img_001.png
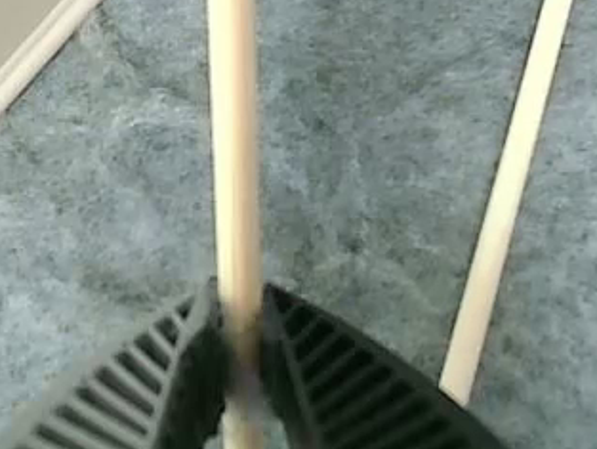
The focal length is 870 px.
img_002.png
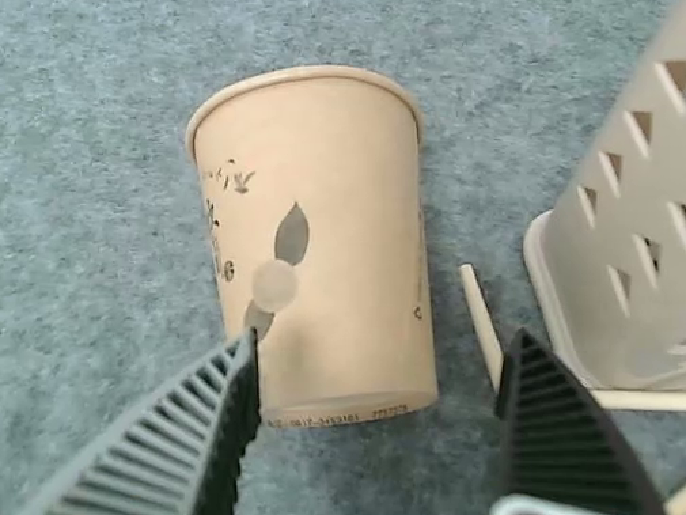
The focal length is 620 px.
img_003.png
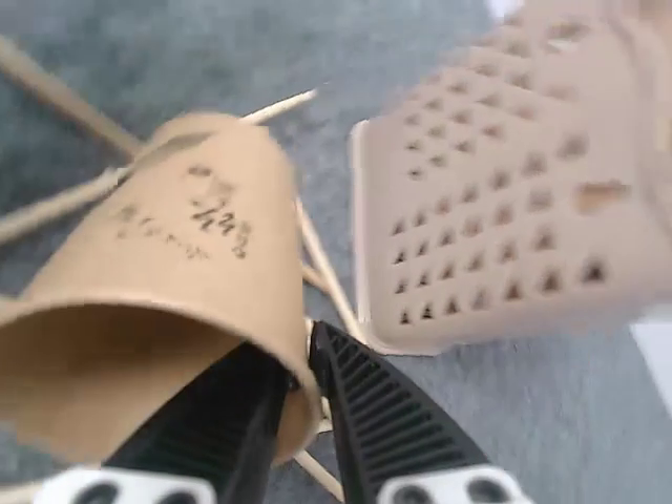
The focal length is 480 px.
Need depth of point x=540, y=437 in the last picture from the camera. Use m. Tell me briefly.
It's about 0.324 meters away.
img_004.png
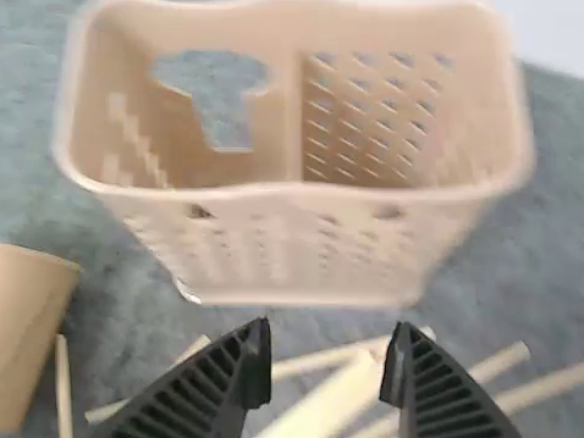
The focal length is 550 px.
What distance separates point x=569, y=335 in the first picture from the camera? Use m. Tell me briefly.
Roughly 0.159 meters from the viewpoint.
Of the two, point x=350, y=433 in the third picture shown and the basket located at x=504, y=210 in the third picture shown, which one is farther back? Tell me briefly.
I'd go with the basket located at x=504, y=210 in the third picture shown.
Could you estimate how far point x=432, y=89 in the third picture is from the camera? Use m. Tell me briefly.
That's 0.229 meters.
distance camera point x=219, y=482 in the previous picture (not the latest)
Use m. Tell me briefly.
About 0.077 meters from the camera.
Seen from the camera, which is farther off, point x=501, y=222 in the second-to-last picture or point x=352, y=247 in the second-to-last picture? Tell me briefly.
Point x=352, y=247 in the second-to-last picture, it's more distant.
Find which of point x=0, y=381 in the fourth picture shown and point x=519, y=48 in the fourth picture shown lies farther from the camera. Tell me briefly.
Looks like point x=519, y=48 in the fourth picture shown.
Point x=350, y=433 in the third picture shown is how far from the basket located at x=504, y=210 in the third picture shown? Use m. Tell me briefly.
About 0.126 meters apart.
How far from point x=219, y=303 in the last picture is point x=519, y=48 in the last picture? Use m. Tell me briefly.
I'd say 0.260 meters.
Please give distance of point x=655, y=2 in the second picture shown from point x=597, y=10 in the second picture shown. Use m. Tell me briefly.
roughly 0.025 meters
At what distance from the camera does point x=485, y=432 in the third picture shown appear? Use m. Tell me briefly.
Estimated at 0.293 meters.
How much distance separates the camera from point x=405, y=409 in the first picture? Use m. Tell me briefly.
Close to 0.098 meters.
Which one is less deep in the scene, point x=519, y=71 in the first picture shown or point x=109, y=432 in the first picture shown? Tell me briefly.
The nearer one is point x=109, y=432 in the first picture shown.
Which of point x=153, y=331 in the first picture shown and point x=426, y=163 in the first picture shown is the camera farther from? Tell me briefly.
I think point x=426, y=163 in the first picture shown.
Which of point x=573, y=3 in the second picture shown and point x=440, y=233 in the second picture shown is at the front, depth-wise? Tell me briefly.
Going with point x=440, y=233 in the second picture shown.
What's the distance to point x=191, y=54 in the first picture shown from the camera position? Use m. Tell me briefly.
Somewhere near 0.171 meters.
